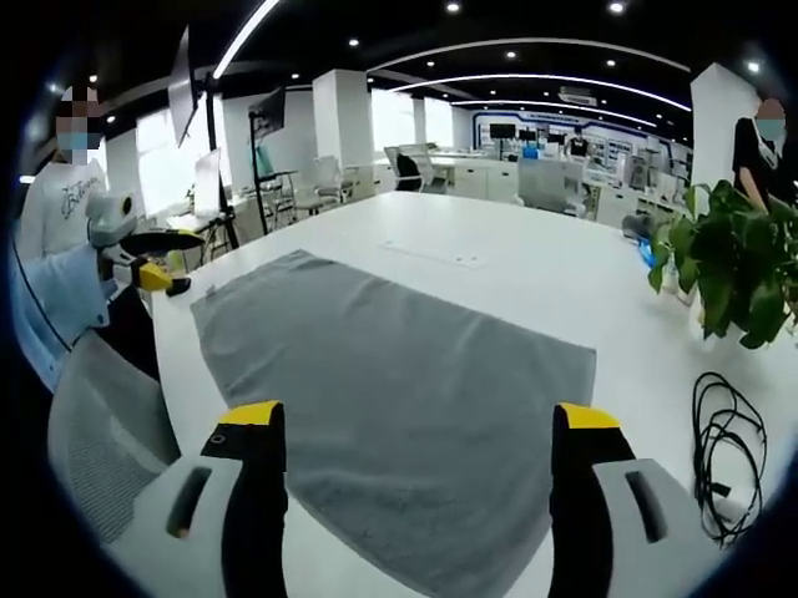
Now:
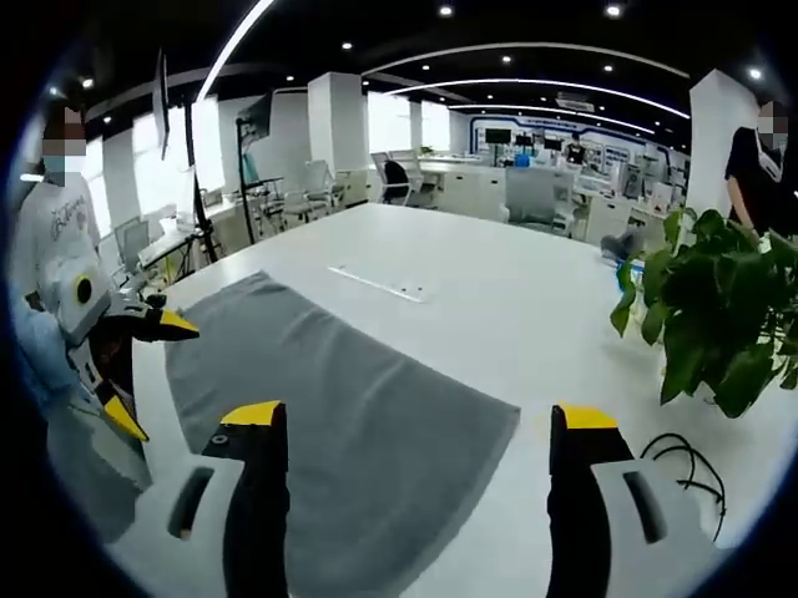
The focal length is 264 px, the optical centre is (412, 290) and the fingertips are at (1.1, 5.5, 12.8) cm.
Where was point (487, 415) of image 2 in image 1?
[568, 357]
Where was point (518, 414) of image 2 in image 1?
[595, 355]
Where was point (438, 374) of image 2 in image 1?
[515, 326]
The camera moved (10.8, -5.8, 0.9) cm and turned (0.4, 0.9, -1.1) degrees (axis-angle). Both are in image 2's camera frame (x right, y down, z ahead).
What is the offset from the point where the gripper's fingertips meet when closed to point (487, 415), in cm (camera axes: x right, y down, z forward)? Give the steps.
In image 1: (568, 357)
Lens distortion: too large to triangulate
Depth ~ 28.8 cm
Right of the camera ~ 9.2 cm
Down from the camera ~ 15.3 cm
Offset = (right, down, depth) - fingertips = (9.2, 15.3, 28.8) - (1.1, 5.5, 12.8) = (8.1, 9.8, 16.0) cm
Would the fingertips close on that exact spot? no
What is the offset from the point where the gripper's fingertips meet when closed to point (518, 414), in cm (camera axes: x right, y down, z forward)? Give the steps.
In image 1: (595, 355)
Lens distortion: too large to triangulate
Depth ~ 28.4 cm
Right of the camera ~ 13.2 cm
Down from the camera ~ 15.5 cm
Offset = (right, down, depth) - fingertips = (13.2, 15.5, 28.4) - (1.1, 5.5, 12.8) = (12.1, 10.0, 15.6) cm
Would the fingertips close on that exact spot? no
